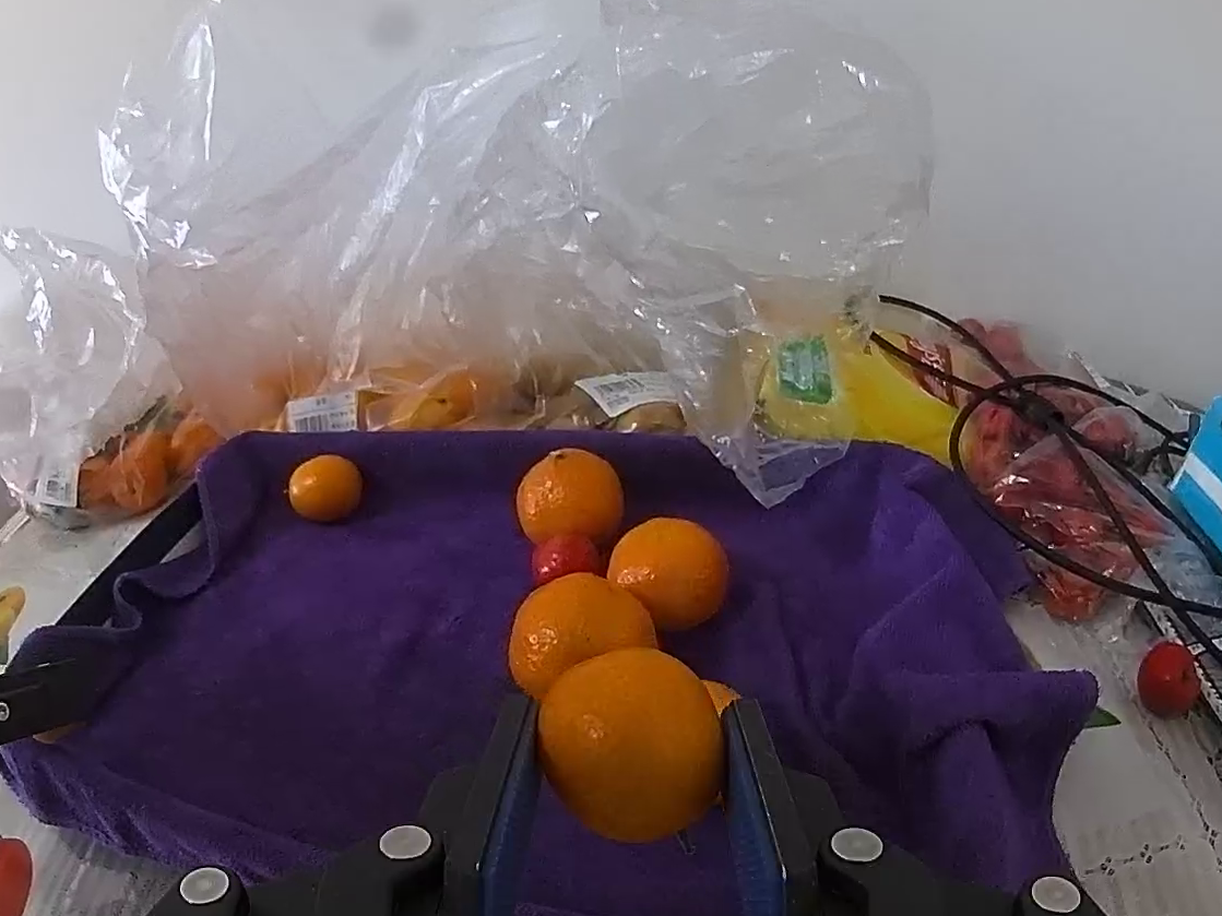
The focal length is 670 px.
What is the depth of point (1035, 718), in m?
0.148
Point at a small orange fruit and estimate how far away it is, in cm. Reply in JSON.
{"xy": [627, 726], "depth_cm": 10.1}
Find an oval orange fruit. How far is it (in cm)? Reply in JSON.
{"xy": [572, 495], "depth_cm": 25.3}
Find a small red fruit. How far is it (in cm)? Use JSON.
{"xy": [1166, 681], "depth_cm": 17.6}
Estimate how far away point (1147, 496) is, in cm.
23.1
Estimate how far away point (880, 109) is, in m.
0.141
